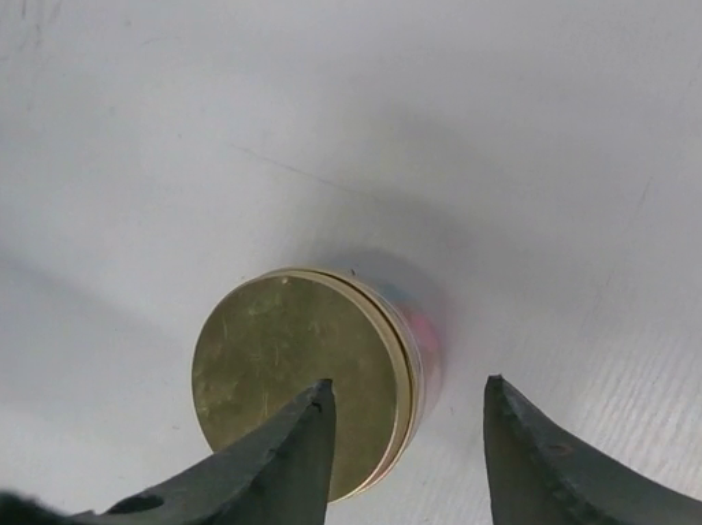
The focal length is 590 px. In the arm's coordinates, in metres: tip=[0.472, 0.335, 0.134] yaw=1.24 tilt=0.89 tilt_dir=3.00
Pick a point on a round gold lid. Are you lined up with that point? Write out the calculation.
Round gold lid: pixel (294, 331)
Spot straight below the gripper: (471, 357)
Error right in the picture ≈ -0.051 m
Error up in the picture ≈ 0.013 m
Picture right, in the arm's axes = (cos(yaw), sin(yaw)) = (cos(1.24), sin(1.24)) = (0.325, 0.946)
Picture up, in the arm's axes = (-sin(yaw), cos(yaw)) = (-0.946, 0.325)
Move = error right * picture right + error up * picture up = -0.051 * (0.325, 0.946) + 0.013 * (-0.946, 0.325) = (-0.029, -0.044) m
Target = tip + move = (0.472, 0.335) + (-0.029, -0.044) = (0.443, 0.291) m
Length of the move = sqrt((-0.029)^2 + (-0.044)^2) = 0.053 m
Lined up (within 0.02 m)? 0.053 >= 0.02, so no
